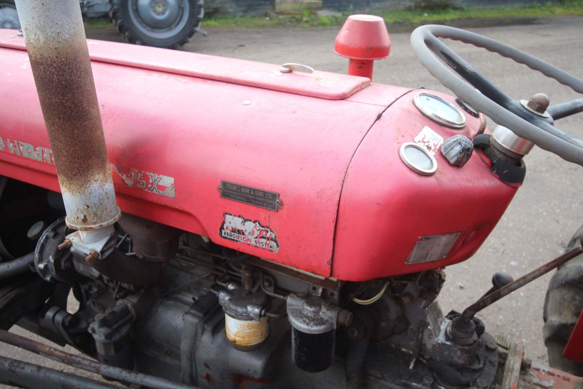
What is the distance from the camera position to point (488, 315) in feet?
8.82

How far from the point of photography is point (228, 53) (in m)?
6.50

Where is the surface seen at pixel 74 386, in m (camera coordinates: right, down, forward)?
(-0.69, 0.61, 1.58)

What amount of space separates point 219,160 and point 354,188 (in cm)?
36

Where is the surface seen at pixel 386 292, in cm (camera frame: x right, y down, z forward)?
(30, 31, 156)

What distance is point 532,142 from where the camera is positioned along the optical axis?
119cm

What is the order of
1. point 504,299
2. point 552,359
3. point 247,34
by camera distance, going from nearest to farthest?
point 552,359 → point 504,299 → point 247,34

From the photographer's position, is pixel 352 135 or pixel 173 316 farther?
pixel 173 316

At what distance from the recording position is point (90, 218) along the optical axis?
1269 mm

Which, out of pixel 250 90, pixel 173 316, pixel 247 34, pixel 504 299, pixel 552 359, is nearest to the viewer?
pixel 250 90

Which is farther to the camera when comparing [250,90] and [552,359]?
[552,359]

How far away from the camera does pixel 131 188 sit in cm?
139

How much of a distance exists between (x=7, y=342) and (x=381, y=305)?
4.30ft

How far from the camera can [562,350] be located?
6.58ft

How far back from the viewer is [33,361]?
2.35 m

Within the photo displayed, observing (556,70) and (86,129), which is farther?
(556,70)

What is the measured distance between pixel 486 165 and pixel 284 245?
565mm

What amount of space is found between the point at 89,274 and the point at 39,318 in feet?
1.53

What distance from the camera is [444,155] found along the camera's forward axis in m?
1.22

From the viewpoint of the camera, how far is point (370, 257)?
117cm

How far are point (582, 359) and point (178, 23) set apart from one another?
613cm

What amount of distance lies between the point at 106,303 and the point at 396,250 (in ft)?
4.00

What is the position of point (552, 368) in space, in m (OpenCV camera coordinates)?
(0.93, 0.62, 1.76)
